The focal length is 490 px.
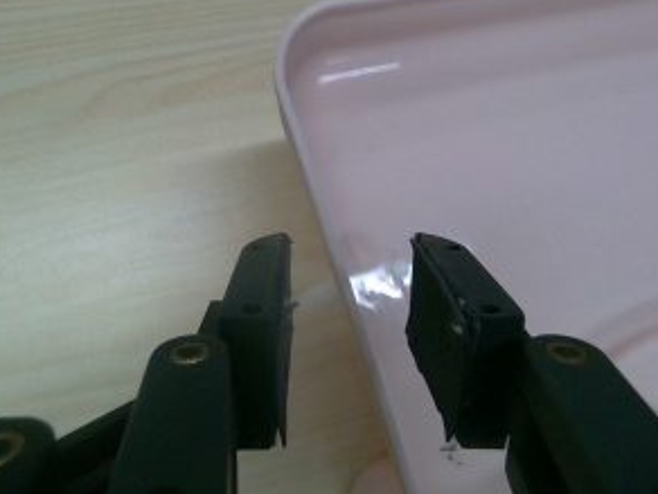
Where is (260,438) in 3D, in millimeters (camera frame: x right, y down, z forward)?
(-11, 31, 78)

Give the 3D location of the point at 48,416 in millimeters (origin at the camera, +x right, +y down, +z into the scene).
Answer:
(-118, 71, 199)

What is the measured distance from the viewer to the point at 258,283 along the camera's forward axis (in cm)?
8.6

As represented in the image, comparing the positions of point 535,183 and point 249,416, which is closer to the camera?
point 249,416

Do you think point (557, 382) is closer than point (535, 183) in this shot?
Yes

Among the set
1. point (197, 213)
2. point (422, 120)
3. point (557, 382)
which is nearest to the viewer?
point (557, 382)

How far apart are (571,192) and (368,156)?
0.090 metres

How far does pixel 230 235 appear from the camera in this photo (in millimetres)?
228

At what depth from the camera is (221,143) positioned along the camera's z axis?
0.230 m

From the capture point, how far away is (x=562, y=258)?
0.682 feet

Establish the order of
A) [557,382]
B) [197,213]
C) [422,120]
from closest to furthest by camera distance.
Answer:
[557,382] < [422,120] < [197,213]

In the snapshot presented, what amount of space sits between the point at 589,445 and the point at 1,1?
26.4 cm

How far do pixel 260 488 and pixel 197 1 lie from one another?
23.2 cm

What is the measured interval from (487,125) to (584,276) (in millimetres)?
75

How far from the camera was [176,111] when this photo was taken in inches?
8.87

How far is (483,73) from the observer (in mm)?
206

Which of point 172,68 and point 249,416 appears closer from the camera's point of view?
point 249,416

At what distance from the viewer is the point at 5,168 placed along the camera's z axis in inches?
7.95

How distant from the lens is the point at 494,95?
207mm

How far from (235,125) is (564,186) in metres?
0.150

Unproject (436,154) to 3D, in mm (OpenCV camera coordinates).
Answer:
(43, -37, 199)

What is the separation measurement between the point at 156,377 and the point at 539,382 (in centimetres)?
5.2

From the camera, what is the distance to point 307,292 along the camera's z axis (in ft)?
0.777
